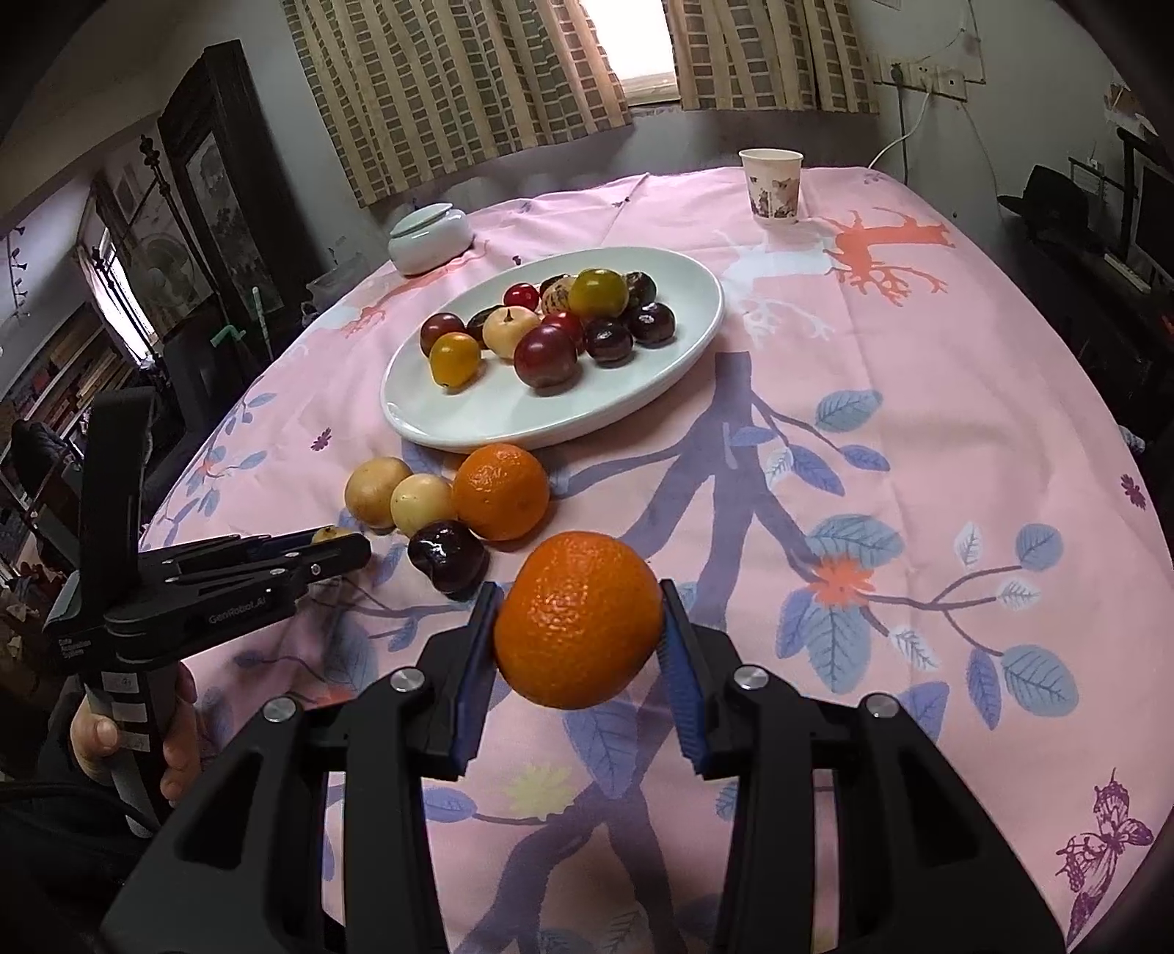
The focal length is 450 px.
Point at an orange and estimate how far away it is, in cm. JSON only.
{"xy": [577, 627], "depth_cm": 9.3}
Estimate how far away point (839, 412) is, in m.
0.213
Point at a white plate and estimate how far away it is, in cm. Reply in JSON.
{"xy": [495, 409], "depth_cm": 29.3}
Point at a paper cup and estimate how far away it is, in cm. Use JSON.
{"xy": [772, 170], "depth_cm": 35.9}
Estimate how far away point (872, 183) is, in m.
0.443
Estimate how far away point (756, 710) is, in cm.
6.9
